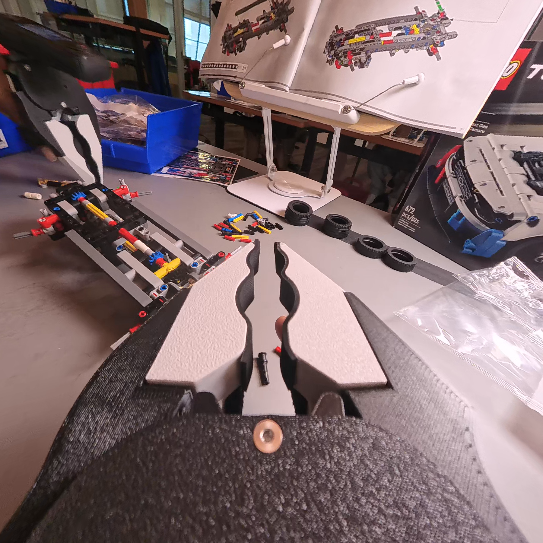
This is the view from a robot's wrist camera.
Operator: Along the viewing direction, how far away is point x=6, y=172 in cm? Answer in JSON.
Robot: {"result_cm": 38.2}
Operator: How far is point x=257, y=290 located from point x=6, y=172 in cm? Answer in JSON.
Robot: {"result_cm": 46.1}
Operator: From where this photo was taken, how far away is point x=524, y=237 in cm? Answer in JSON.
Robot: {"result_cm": 31.3}
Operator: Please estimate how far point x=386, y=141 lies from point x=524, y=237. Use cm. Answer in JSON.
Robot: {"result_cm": 127.8}
